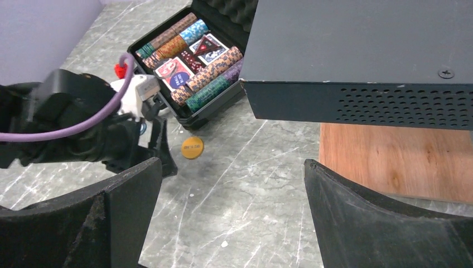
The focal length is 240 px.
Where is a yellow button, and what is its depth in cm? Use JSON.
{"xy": [192, 144], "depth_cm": 49.5}
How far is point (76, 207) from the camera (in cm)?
7.3
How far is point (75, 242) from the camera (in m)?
0.072
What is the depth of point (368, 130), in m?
0.411
